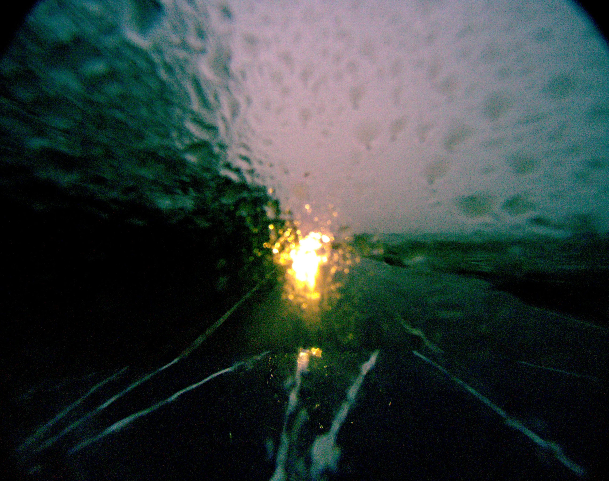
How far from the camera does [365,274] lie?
1045cm

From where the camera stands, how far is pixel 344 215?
2.68 m

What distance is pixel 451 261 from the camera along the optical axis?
26.0m

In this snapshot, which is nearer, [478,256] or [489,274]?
[489,274]

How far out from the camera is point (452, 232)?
7.77 ft

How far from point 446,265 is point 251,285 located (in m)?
20.5

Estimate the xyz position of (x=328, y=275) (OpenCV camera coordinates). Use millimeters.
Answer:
(1045, 1521, 9894)

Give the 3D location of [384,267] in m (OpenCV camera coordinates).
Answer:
(4.93, 1.52, 13.47)

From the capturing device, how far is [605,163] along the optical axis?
6.78 meters

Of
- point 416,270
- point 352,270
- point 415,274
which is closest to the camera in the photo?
point 415,274

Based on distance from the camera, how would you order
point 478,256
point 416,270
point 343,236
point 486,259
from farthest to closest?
1. point 478,256
2. point 486,259
3. point 416,270
4. point 343,236

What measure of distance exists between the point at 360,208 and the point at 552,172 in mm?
9861

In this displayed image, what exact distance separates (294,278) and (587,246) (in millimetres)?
10376

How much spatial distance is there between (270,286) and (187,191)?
756 centimetres

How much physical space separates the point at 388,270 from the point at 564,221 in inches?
266

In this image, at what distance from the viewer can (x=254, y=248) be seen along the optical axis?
3035 cm

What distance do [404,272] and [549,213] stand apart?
5.79m

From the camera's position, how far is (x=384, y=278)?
371 inches

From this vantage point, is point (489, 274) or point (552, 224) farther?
point (489, 274)

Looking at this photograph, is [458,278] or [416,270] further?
[416,270]

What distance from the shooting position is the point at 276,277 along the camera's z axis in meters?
10.1

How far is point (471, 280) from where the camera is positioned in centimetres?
1015

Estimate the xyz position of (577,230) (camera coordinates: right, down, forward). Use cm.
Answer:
(950, -45, 747)
